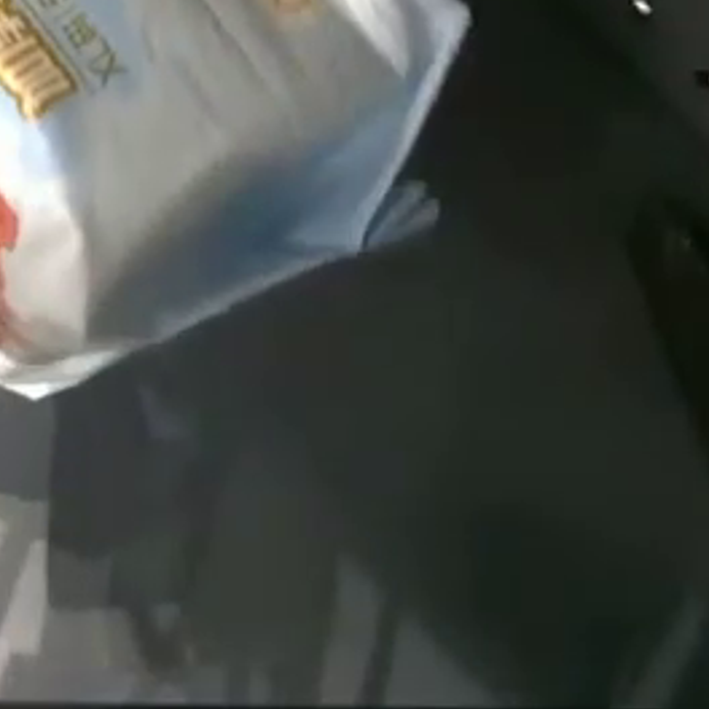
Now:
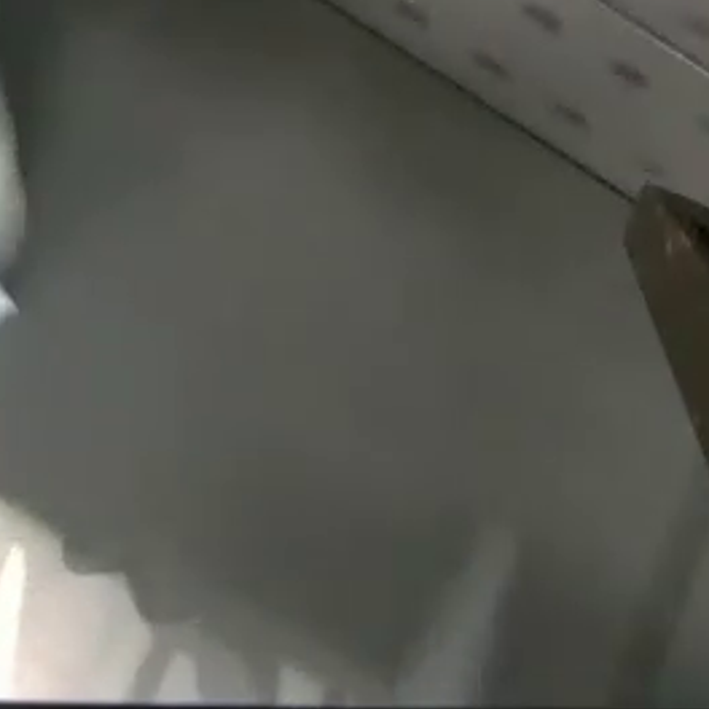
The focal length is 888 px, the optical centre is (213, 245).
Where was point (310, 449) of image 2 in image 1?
[521, 482]
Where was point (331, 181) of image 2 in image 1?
[583, 222]
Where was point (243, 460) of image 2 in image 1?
[456, 478]
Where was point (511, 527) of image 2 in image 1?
[699, 602]
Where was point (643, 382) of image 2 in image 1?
out of view
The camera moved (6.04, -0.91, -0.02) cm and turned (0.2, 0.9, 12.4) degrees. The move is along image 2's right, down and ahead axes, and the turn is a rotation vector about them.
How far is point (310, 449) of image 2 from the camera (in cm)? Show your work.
Match in image 1: (521, 482)
Lens distortion: small
Corrected for the turn = (521, 482) rotated by (-0.2, -0.9, -12.4) degrees = (550, 414)
Disparity in x = 550 - 310 = 240 px
Pixels from centre = 550 - 213 = 337 px
Depth = (focal length * move right - pixels from centre * move ahead) / disparity = (888 * 6.04 - 337 * (-0.02)) / 240 = (5363.52 - (-6.74)) / 240 = 5370.26 / 240 = 22.4 cm
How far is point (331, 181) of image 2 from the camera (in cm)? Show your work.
Match in image 1: (583, 222)
Lens distortion: small
Corrected for the turn = (583, 222) rotated by (-0.2, -0.9, -12.4) degrees = (554, 148)
Disparity in x = 554 - 331 = 223 px
Pixels from centre = 554 - 213 = 341 px
Depth = (focal length * move right - pixels from centre * move ahead) / disparity = (888 * 6.04 - 341 * (-0.02)) / 223 = (5363.52 - (-6.82)) / 223 = 5370.34 / 223 = 24.1 cm
